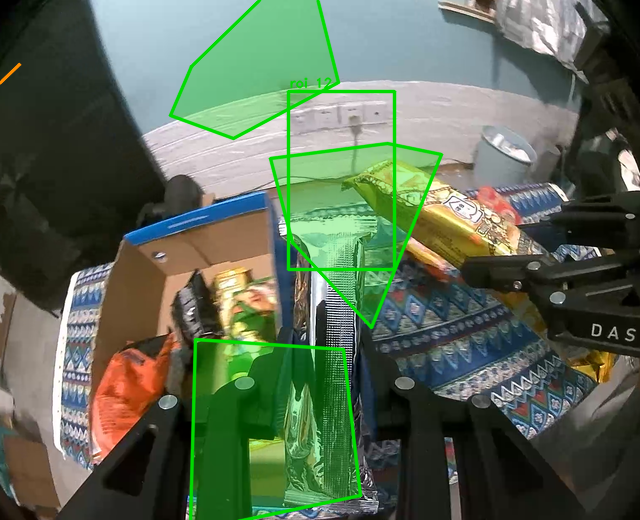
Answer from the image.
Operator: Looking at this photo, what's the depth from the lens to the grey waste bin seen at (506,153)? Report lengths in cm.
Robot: 63.7 centimeters
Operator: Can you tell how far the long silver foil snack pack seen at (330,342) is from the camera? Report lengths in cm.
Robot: 9.9 centimeters
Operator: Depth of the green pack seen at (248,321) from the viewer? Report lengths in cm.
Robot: 22.3 centimeters
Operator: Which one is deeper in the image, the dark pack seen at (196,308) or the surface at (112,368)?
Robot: the dark pack seen at (196,308)
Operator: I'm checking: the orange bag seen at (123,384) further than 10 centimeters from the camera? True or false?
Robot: true
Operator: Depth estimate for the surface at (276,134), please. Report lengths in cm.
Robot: 78.2 centimeters
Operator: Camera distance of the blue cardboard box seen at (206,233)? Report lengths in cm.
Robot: 31.1 centimeters
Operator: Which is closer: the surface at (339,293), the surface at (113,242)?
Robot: the surface at (339,293)
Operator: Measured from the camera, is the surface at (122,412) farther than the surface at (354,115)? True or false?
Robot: false
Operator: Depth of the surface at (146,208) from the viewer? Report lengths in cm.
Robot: 69.0 centimeters
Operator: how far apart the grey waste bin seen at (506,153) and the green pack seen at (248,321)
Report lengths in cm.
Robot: 90.1 centimeters
